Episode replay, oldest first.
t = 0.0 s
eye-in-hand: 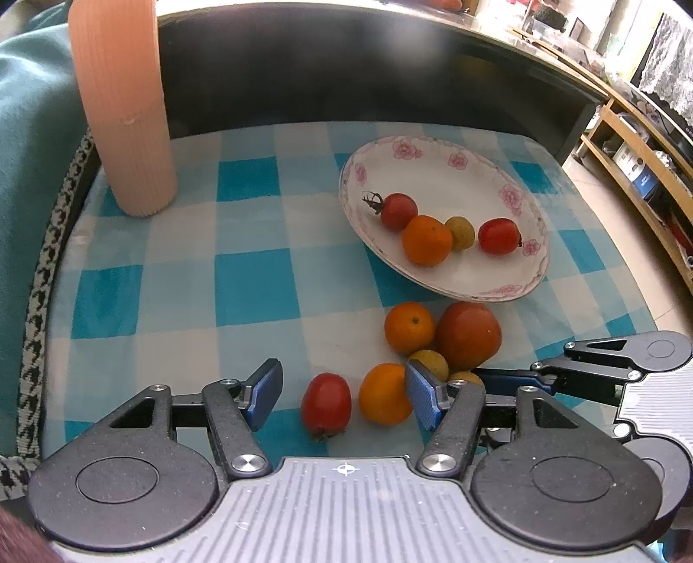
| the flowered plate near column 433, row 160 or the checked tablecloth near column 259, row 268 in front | checked tablecloth |
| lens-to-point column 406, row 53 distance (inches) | 9.9 |
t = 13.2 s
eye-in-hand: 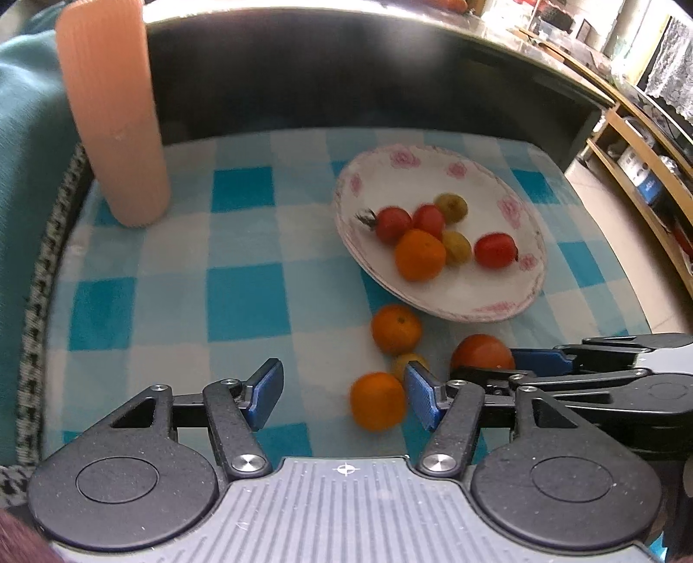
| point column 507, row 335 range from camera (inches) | 9.1 |
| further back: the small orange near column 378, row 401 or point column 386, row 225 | point column 386, row 225 |
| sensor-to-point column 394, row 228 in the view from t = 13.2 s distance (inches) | 9.0 |
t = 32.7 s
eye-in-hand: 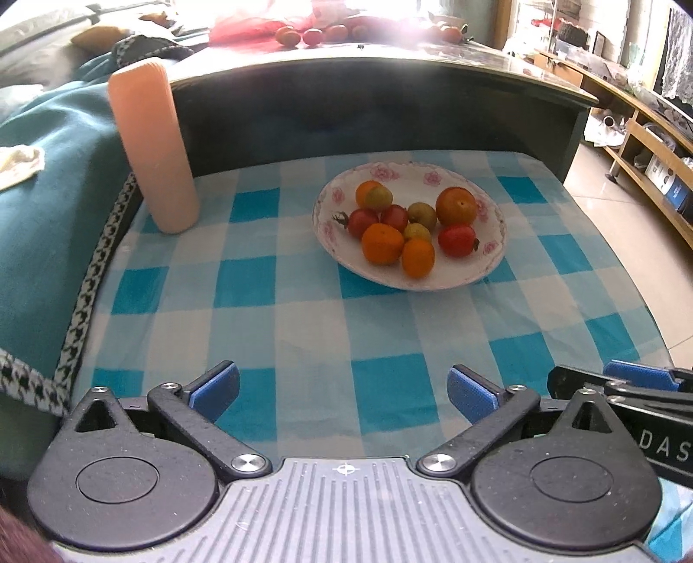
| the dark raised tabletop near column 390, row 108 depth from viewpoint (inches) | 13.6 |
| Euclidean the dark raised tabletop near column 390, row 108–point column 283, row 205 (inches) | 6.9 |
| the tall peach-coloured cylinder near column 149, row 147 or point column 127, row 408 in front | point column 127, row 408 |
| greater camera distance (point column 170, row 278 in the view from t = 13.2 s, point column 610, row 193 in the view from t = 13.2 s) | point column 610, row 193 in the view from t = 13.2 s |
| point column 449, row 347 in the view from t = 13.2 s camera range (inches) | 8.6 |
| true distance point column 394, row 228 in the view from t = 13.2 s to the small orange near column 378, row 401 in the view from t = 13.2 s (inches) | 4.9 |
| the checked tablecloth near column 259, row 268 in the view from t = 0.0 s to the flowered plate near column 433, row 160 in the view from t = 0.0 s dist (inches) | 7.8 |
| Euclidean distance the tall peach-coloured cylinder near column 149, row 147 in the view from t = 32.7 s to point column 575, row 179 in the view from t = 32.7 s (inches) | 52.5 |
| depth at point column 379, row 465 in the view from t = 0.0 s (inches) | 2.3 |
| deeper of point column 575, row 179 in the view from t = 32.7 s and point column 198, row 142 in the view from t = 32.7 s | point column 575, row 179 in the view from t = 32.7 s |
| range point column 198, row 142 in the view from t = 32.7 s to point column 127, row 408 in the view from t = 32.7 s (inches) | 14.5 |
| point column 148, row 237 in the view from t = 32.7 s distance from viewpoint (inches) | 12.3 |
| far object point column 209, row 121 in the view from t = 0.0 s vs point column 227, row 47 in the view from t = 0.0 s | point column 209, row 121 in the view from t = 0.0 s |
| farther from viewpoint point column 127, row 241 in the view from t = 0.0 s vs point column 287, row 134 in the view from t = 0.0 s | point column 287, row 134 in the view from t = 0.0 s |
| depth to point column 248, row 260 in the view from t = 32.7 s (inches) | 11.6 |
